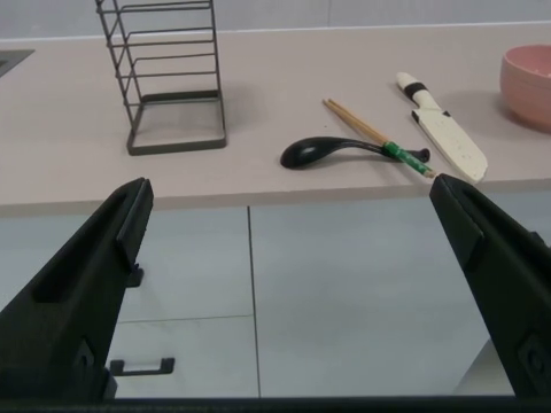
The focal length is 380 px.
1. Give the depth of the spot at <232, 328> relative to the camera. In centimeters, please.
about 54.7 centimeters
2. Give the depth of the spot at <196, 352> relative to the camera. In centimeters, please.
about 58.4 centimeters
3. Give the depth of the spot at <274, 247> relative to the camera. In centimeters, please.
about 44.3 centimeters
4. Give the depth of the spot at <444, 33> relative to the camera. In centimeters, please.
about 82.2 centimeters
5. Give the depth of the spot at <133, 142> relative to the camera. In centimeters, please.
about 45.0 centimeters
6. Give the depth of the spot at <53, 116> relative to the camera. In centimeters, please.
about 51.6 centimeters
